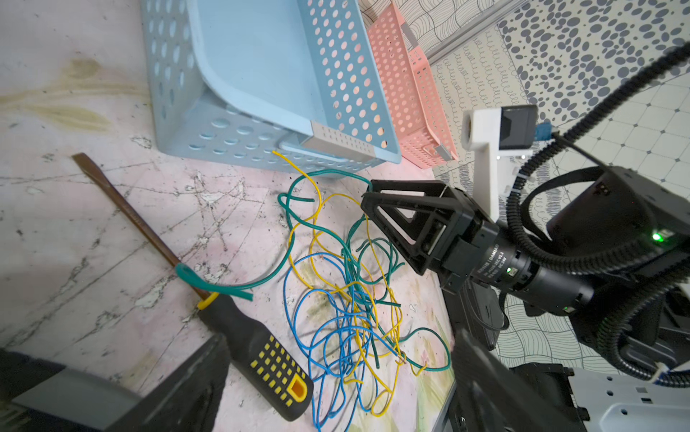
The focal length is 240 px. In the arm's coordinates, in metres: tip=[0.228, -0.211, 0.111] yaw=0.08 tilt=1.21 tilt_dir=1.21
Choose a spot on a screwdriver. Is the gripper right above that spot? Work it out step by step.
Screwdriver: at (257, 352)
Spot straight below the gripper: (239, 353)
Gap right in the image ≈ 0.010 m
Gap up in the image ≈ 0.001 m
Image right, in the arm's axes = (cos(yaw), sin(yaw)) = (cos(0.08), sin(0.08)) = (0.997, 0.080)
Image up, in the arm's axes = (-sin(yaw), cos(yaw)) = (-0.080, 0.997)
Move = gap right * image right + gap up * image up = 0.010 * (0.997, 0.080) + 0.001 * (-0.080, 0.997) = (0.010, 0.002) m
New position = tip + move = (0.228, -0.211) + (0.010, 0.002) = (0.238, -0.209) m
Distance to move = sqrt(0.010^2 + 0.002^2) = 0.010 m
Lined up (within 0.02 m)? 0.010 < 0.02, so yes
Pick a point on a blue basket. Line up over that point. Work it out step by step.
Blue basket: at (224, 138)
Spot straight below the gripper: (239, 353)
Gap right in the image ≈ -0.046 m
Gap up in the image ≈ 0.112 m
Image right, in the arm's axes = (cos(yaw), sin(yaw)) = (cos(0.08), sin(0.08)) = (0.997, 0.080)
Image up, in the arm's axes = (-sin(yaw), cos(yaw)) = (-0.080, 0.997)
Move = gap right * image right + gap up * image up = -0.046 * (0.997, 0.080) + 0.112 * (-0.080, 0.997) = (-0.055, 0.108) m
New position = tip + move = (0.228, -0.211) + (-0.055, 0.108) = (0.173, -0.103) m
Distance to move = sqrt((-0.055)^2 + 0.108^2) = 0.121 m
Lined up to begin with (within 0.02 m)? 0.121 >= 0.02, so no
